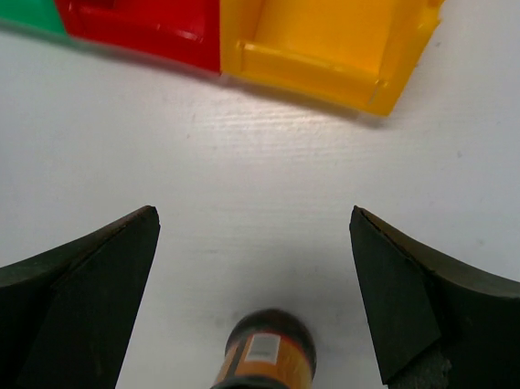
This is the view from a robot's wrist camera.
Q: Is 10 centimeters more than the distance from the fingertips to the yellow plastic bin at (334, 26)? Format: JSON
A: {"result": false}
